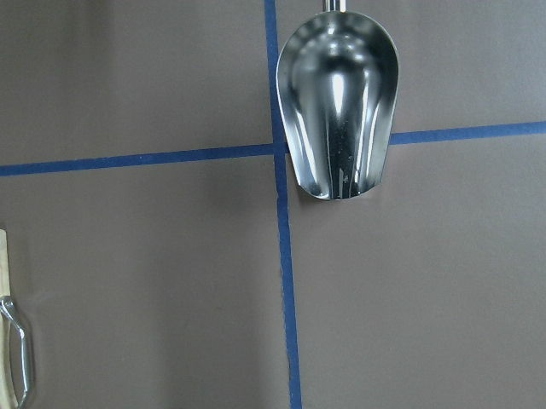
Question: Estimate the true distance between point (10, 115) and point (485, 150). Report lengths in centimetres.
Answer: Best guess: 43.7cm.

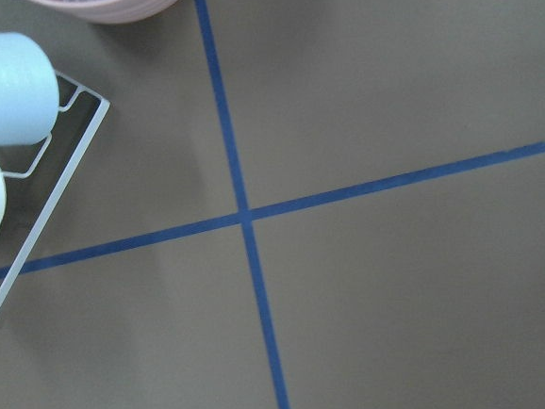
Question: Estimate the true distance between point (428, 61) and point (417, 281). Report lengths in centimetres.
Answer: Best guess: 19.3cm.

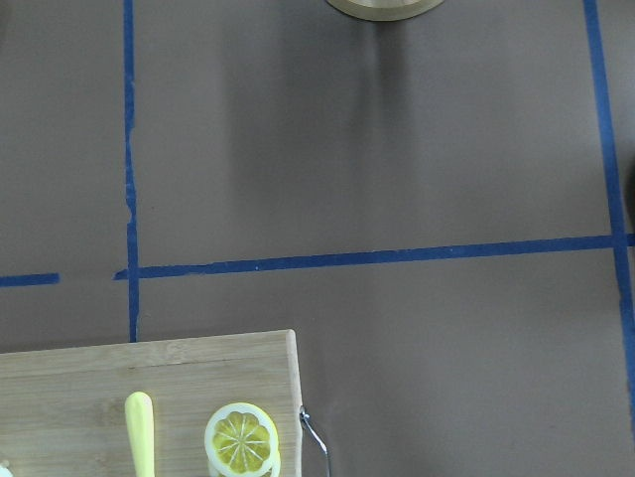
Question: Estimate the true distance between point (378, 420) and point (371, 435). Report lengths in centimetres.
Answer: Best guess: 1.3cm.

